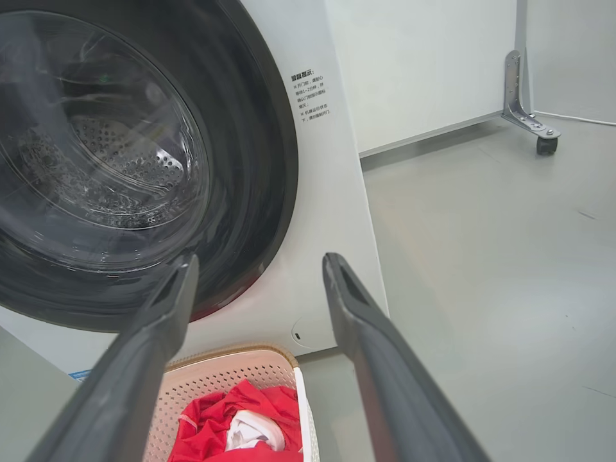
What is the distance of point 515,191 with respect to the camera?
2.750ft

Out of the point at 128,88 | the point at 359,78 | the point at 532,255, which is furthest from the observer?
the point at 359,78

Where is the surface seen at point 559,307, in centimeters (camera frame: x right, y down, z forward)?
(42.0, 12.9, 55.7)

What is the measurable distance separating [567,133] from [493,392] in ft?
2.810

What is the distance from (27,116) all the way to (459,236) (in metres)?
0.814

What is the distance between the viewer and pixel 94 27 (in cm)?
29.2

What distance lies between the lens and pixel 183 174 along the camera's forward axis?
0.414 metres

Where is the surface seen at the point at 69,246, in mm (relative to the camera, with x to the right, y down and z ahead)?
(-343, 20, 418)

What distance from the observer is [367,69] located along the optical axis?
0.919m

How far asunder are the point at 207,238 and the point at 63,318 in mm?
265

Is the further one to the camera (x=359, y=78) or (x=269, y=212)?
(x=359, y=78)

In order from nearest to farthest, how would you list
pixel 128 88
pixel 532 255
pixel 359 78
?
pixel 128 88 → pixel 532 255 → pixel 359 78

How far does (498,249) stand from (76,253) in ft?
2.569

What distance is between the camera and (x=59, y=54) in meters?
0.312

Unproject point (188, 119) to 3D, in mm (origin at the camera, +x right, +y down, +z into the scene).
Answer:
(-137, -128, 361)

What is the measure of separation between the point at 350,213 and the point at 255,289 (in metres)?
0.184

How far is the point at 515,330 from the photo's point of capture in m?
0.545

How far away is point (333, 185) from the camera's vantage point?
41.4 cm

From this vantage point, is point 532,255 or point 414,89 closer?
point 532,255

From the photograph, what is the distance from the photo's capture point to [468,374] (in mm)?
507

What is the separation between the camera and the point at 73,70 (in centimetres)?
32.9

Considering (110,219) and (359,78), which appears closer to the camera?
(110,219)

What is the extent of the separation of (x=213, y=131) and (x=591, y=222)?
760mm
